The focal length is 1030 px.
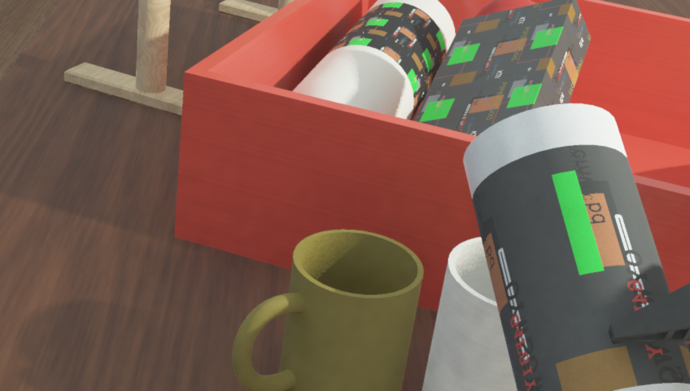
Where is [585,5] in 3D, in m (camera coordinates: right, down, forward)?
(0.220, -0.174, 0.944)

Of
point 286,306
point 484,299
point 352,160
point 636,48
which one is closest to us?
point 484,299

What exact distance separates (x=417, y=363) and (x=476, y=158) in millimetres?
298

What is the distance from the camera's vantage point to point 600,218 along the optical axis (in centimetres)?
30.7

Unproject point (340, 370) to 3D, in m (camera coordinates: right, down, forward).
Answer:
(-0.002, 0.089, 0.527)

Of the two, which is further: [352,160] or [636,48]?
[636,48]

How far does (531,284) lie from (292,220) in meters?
0.377

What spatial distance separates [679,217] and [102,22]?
0.691m

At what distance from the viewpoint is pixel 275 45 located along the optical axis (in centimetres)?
77.4

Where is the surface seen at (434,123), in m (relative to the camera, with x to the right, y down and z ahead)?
(0.059, -0.047, 0.672)

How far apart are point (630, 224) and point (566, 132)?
3.4cm

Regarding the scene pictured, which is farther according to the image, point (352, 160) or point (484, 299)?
point (352, 160)

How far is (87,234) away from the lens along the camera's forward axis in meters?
0.694

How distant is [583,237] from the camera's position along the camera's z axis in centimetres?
30.4

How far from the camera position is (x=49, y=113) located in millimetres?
860

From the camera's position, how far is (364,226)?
0.656 meters

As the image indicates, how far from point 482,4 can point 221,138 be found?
400mm

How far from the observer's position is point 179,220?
69.9 cm

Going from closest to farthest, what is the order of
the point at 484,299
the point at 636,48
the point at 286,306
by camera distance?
1. the point at 484,299
2. the point at 286,306
3. the point at 636,48

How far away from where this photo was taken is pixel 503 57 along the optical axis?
696mm

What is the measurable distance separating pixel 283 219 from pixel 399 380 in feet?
0.531

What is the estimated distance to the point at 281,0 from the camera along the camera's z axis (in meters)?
1.129
